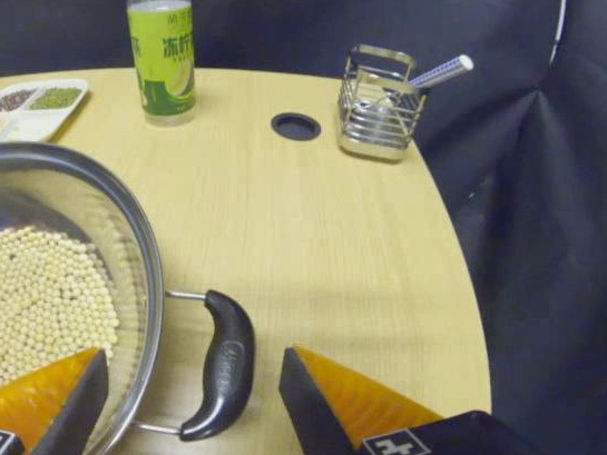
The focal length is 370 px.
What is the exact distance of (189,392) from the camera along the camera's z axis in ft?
0.584

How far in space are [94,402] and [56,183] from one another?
16.6 centimetres

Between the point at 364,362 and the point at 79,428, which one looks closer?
the point at 79,428

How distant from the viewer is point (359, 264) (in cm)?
27.0

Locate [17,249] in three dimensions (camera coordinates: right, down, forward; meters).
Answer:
(-0.201, 0.016, 0.203)

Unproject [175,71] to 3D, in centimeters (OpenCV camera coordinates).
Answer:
(-10.9, -16.9, 30.3)

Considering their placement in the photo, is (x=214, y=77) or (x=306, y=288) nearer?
(x=306, y=288)

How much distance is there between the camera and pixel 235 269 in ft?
0.798

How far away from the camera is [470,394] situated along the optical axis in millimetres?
217

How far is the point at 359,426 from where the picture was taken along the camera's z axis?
0.284 feet

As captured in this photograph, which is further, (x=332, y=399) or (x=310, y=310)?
(x=310, y=310)

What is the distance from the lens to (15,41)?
0.468 meters

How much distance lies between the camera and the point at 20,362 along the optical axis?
157 millimetres

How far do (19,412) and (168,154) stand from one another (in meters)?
0.290

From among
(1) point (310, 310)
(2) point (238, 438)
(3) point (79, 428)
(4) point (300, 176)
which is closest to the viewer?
(3) point (79, 428)

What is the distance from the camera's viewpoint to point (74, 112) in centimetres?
35.1

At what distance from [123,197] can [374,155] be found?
10.28 inches

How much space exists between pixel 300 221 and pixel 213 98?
0.732ft

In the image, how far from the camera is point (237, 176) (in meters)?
0.309

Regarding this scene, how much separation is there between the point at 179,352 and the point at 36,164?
16.8 centimetres

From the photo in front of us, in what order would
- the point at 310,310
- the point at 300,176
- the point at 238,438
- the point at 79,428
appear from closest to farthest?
the point at 79,428 → the point at 238,438 → the point at 310,310 → the point at 300,176

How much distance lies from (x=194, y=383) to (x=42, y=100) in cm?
41.5

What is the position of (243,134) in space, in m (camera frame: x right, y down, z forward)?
(-0.056, -0.107, 0.355)
